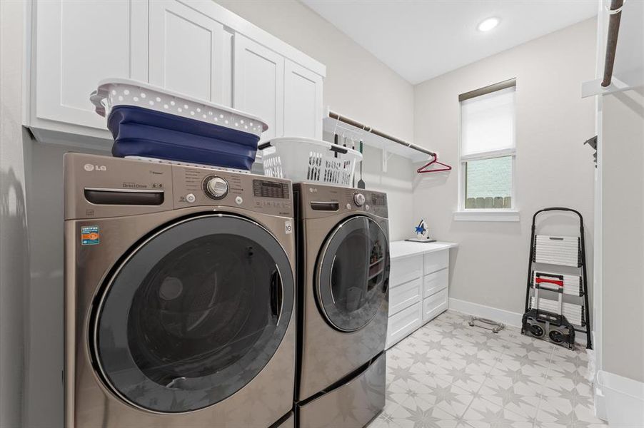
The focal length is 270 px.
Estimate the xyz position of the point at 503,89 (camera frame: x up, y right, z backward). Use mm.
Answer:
(1342, 1957, -2879)

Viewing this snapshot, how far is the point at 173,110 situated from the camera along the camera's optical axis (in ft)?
2.81

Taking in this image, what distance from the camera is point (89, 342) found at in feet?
2.00

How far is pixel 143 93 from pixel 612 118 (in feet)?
5.86

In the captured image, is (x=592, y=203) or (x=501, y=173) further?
(x=501, y=173)

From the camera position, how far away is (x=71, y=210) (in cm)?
60

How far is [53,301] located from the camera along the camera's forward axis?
3.74 feet

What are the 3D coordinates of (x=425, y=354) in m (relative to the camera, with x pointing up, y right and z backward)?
(-1.11, 0.82, -2.11)

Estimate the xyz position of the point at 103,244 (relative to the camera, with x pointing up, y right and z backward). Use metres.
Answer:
(-0.07, -0.51, -0.62)

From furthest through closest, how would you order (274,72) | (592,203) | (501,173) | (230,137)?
(501,173) > (592,203) > (274,72) > (230,137)

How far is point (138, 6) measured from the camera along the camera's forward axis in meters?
1.08

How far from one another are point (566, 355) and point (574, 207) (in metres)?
1.27

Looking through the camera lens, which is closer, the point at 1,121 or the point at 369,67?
the point at 1,121

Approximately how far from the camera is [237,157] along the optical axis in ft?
3.33

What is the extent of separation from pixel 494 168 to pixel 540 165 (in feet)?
1.38

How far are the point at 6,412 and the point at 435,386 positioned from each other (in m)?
1.97

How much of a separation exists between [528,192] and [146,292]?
3.23 metres

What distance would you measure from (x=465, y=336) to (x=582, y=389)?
82 cm

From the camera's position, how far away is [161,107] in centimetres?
84

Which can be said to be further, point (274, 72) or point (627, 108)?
point (274, 72)

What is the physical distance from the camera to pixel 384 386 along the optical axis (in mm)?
1505

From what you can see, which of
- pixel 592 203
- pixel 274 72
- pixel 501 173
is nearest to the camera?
pixel 274 72

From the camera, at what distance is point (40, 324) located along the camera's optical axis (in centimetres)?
112
